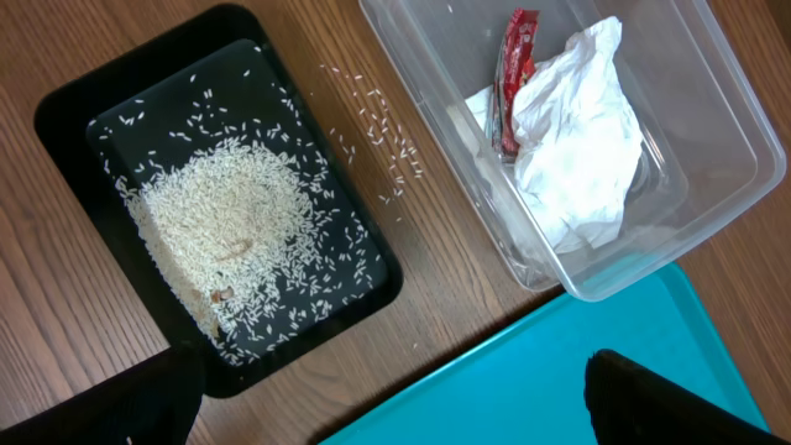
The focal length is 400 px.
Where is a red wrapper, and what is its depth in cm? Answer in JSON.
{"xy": [513, 74], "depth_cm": 34.1}
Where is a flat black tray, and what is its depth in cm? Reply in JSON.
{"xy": [74, 105], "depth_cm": 32.1}
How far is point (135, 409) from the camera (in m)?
0.07
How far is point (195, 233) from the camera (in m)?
0.34
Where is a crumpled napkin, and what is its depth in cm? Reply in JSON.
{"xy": [581, 147], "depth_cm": 32.7}
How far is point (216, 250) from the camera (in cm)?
34.3
